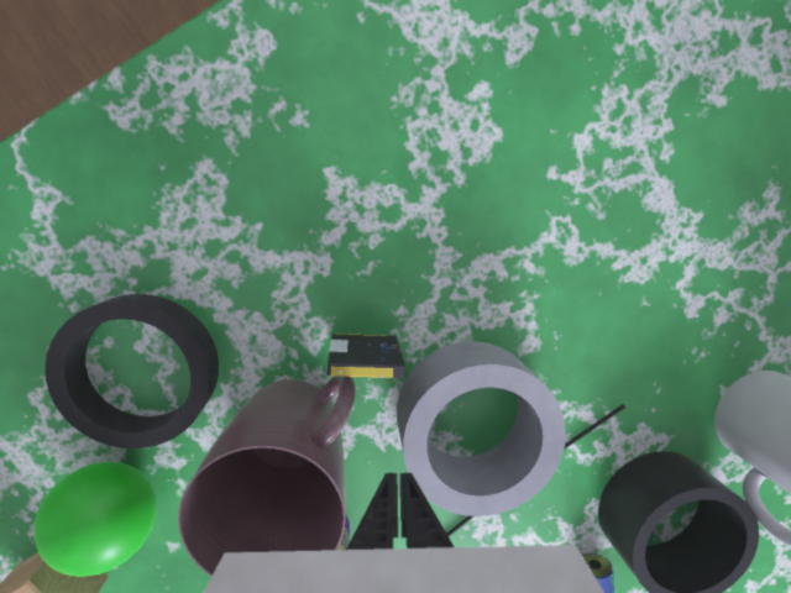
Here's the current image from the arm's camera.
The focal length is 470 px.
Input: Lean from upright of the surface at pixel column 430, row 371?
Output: About 0°.
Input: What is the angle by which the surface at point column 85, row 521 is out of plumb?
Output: About 55°.
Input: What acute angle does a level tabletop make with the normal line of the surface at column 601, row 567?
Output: About 5°.
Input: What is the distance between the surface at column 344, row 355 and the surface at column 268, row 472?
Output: About 118 mm.
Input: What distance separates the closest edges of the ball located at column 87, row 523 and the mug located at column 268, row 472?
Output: About 55 mm.
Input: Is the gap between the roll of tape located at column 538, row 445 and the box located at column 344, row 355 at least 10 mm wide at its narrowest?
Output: Yes.
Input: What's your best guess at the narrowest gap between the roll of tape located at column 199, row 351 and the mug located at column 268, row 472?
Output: About 21 mm.
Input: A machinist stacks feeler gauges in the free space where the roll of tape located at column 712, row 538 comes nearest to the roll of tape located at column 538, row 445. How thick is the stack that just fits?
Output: About 79 mm.
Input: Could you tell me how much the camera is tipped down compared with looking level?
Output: About 77°.
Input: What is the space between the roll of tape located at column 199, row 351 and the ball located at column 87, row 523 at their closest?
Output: About 12 mm.
